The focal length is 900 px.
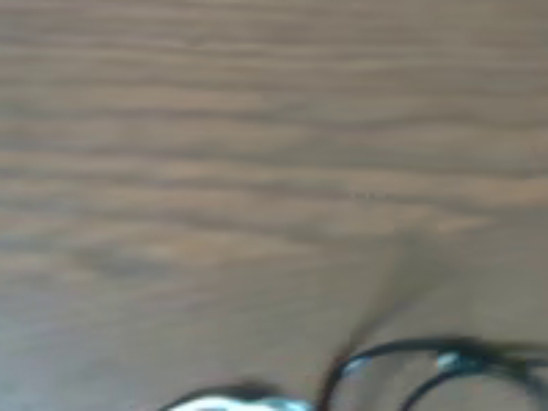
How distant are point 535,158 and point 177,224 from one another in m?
0.199

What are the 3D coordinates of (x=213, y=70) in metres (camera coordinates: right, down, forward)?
(-0.025, -0.057, 0.378)

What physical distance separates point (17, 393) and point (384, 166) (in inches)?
7.24

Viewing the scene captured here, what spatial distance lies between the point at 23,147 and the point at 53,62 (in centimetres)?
3.5

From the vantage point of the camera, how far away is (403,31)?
0.422 meters

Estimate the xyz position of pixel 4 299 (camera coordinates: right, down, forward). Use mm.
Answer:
(-97, 33, 339)

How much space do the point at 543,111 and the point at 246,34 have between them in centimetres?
17.5

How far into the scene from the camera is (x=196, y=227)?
374mm

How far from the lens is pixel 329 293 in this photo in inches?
15.81

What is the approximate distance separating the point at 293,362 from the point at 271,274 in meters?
0.040

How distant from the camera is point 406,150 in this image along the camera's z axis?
0.422 meters

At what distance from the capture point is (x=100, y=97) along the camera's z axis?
0.356 metres

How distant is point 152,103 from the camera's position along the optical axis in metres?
0.366

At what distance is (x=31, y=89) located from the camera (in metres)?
0.345

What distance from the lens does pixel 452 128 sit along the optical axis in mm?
435

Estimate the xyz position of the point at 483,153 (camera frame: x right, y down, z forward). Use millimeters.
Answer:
(106, -27, 443)

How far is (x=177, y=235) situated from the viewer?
14.57 inches
